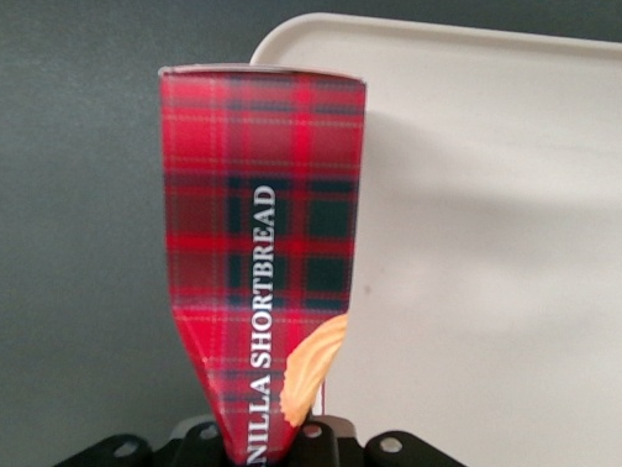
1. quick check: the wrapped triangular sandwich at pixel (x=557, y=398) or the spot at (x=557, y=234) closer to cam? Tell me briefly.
The camera can't see the wrapped triangular sandwich from here.
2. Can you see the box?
yep
